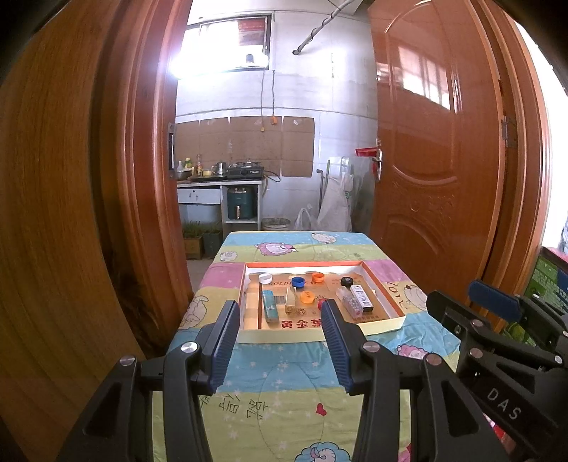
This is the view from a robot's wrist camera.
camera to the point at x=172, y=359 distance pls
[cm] 6.7 cm
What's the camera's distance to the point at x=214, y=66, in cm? 171.7 cm
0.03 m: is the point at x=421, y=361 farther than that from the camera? Yes
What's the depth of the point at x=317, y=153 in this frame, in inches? 84.7 in
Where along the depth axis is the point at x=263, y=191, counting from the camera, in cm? 216.3 cm
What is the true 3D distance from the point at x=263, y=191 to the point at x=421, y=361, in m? 2.202 m
